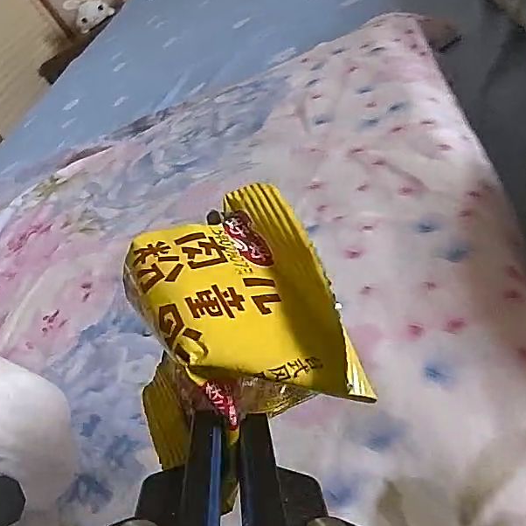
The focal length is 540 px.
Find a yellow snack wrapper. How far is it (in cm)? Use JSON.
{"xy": [237, 301], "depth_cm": 11.3}
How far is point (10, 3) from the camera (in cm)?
219.9
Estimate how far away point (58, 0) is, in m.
2.364
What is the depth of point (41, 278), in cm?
39.1
